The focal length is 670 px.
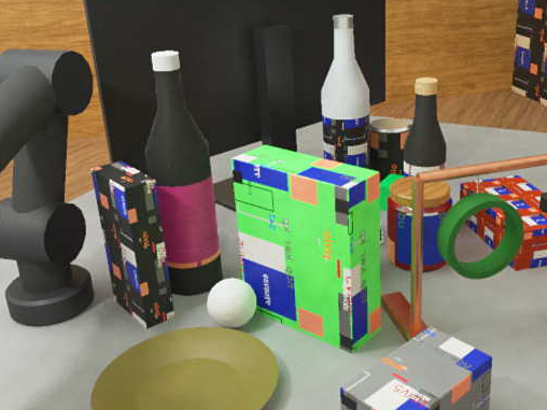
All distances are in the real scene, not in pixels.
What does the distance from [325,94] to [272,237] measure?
0.352 m

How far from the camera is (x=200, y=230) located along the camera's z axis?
84.8cm

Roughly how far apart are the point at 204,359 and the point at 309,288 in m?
0.136

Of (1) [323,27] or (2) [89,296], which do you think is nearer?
(2) [89,296]

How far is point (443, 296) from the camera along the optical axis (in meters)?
0.826

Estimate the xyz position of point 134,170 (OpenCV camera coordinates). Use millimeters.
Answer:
(-158, -40, 792)

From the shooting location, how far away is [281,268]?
766 millimetres

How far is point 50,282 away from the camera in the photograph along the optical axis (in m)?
0.839

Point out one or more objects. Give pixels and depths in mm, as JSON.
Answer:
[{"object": "plate", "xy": [184, 386], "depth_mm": 706}, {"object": "can", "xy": [388, 145], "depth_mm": 1107}, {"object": "box", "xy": [419, 394], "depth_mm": 560}]

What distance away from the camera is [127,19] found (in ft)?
3.016

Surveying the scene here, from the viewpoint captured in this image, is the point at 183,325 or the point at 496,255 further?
the point at 183,325

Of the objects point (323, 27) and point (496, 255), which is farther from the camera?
point (323, 27)

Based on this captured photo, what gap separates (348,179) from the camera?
68.0 cm

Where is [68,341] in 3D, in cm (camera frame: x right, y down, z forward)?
(-23.3, 15.6, 80.6)

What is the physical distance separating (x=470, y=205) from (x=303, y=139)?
0.770m

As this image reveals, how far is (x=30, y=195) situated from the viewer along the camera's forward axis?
31.81 inches

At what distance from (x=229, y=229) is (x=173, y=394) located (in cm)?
38.3

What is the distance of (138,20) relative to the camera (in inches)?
36.60
